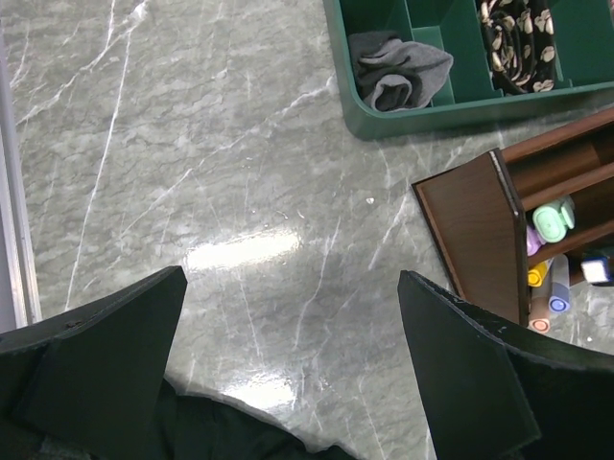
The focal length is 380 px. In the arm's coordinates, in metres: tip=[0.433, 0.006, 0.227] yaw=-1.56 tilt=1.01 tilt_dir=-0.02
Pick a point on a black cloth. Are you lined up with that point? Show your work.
Black cloth: pixel (516, 26)
Spot straight below the gripper: (289, 278)
Offset right in the image ~ 0.201 m
Offset up in the image ~ 0.230 m
Image right, in the arm's axes = (cos(yaw), sin(yaw)) = (cos(-1.56), sin(-1.56)) = (0.011, -1.000)
Image up, in the arm's axes = (-sin(yaw), cos(yaw)) = (1.000, 0.011)
Move = offset right * image right + offset up * image up = 0.201 * (0.011, -1.000) + 0.230 * (1.000, 0.011) = (0.232, -0.198) m
Goal = tip + move = (0.433, 0.006) + (0.232, -0.198) = (0.665, -0.192) m
Length of the move = sqrt(0.232**2 + (-0.198)**2) = 0.305 m
Lined up (within 0.02 m)? 0.305 >= 0.02, so no
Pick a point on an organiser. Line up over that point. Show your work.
Organiser: pixel (478, 206)
Spot straight below the gripper: (289, 278)
Offset right in the image ~ 0.134 m
Offset up in the image ~ 0.053 m
Image right, in the arm's axes = (cos(yaw), sin(yaw)) = (cos(-1.56), sin(-1.56)) = (0.011, -1.000)
Image up, in the arm's axes = (-sin(yaw), cos(yaw)) = (1.000, 0.011)
Move = offset right * image right + offset up * image up = 0.134 * (0.011, -1.000) + 0.053 * (1.000, 0.011) = (0.054, -0.133) m
Goal = tip + move = (0.433, 0.006) + (0.054, -0.133) = (0.487, -0.127) m
Length of the move = sqrt(0.054**2 + (-0.133)**2) = 0.144 m
Lined up before moving (within 0.02 m)? 0.144 >= 0.02, so no
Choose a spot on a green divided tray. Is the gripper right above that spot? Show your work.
Green divided tray: pixel (446, 24)
Spot straight below the gripper: (289, 278)
Offset right in the image ~ 0.149 m
Offset up in the image ~ 0.249 m
Image right, in the arm's axes = (cos(yaw), sin(yaw)) = (cos(-1.56), sin(-1.56)) = (0.011, -1.000)
Image up, in the arm's axes = (-sin(yaw), cos(yaw)) = (1.000, 0.011)
Move = offset right * image right + offset up * image up = 0.149 * (0.011, -1.000) + 0.249 * (1.000, 0.011) = (0.251, -0.146) m
Goal = tip + move = (0.433, 0.006) + (0.251, -0.146) = (0.684, -0.140) m
Length of the move = sqrt(0.251**2 + (-0.146)**2) = 0.290 m
Lined up (within 0.02 m)? 0.290 >= 0.02, so no
